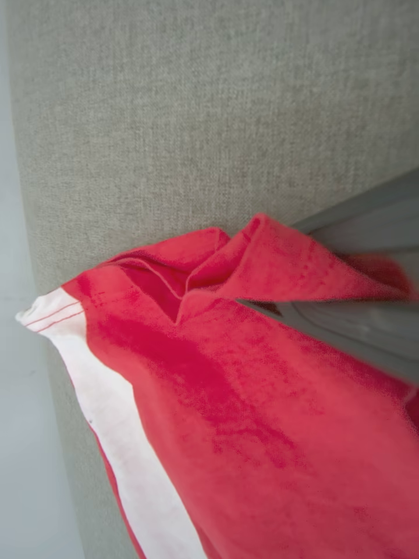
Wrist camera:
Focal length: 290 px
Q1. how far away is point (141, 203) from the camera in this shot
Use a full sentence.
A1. From the viewpoint of this photo, point (141, 203) is 14.5 cm away.

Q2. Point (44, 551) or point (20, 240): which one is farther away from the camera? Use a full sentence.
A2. Looking at point (44, 551) and point (20, 240), the one further back is point (44, 551).

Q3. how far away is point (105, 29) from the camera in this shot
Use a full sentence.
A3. The depth of point (105, 29) is 13.7 cm.

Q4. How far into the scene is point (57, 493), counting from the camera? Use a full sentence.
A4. The z-distance from the camera to point (57, 493) is 41.8 cm.

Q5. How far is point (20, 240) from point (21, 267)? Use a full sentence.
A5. Point (20, 240) and point (21, 267) are 3.1 cm apart.

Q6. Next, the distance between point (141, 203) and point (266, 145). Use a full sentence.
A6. Measured point to point, point (141, 203) and point (266, 145) are 6.9 cm apart.

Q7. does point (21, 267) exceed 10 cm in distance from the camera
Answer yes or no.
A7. Yes

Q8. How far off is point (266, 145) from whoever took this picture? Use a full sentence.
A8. From the viewpoint of this photo, point (266, 145) is 10.6 cm away.

